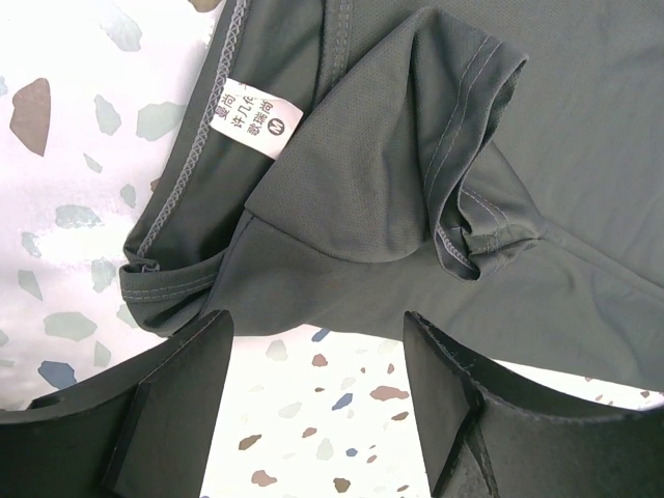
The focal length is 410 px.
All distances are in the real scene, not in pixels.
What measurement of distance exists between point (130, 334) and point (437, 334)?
0.15m

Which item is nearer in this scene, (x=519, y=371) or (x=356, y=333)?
(x=356, y=333)

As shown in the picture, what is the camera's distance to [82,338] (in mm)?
184

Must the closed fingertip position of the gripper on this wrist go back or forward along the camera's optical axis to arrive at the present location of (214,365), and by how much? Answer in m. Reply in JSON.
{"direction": "back", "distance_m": 0.024}

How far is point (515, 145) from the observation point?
0.23 metres

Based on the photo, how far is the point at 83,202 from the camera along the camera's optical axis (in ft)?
0.53

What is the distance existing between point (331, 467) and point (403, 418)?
60mm

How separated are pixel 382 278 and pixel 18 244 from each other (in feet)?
0.56

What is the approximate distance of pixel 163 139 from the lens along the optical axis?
0.538ft

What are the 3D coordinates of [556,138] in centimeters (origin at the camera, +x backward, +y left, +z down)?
(-23.5, -12.8, -6.7)

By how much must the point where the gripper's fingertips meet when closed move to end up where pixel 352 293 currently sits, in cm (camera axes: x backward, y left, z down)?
(-7.1, -1.5, -0.2)

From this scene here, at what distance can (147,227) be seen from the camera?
0.17 metres

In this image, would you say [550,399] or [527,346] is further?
[527,346]

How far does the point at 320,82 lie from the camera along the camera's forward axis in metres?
0.17

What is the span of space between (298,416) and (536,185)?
203mm

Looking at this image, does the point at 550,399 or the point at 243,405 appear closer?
the point at 550,399

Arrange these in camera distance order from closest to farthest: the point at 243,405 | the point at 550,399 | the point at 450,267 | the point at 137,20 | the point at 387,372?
the point at 550,399 < the point at 137,20 < the point at 450,267 < the point at 243,405 < the point at 387,372

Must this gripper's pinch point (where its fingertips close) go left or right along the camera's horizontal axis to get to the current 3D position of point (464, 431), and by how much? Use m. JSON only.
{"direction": "right", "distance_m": 0.033}

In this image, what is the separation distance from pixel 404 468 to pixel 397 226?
21.0 centimetres

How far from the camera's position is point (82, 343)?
0.18m

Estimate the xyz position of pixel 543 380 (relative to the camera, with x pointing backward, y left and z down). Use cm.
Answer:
(-32.6, -16.6, 10.4)

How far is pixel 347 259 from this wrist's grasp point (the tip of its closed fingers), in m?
0.05

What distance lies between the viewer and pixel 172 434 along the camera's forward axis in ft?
0.30

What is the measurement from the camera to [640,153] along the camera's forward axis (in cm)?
26.4

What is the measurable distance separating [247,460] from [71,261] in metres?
0.16

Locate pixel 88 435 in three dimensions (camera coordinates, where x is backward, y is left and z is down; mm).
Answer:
(-61, 38, 28)

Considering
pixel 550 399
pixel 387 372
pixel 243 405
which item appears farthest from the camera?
pixel 387 372
